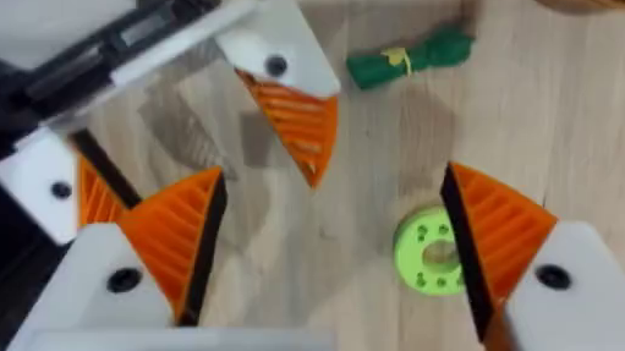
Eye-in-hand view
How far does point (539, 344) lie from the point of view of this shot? 87 mm
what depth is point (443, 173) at 408 mm
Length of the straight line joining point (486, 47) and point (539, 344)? 329 mm
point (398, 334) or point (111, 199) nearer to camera point (111, 199)
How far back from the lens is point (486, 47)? 367 mm
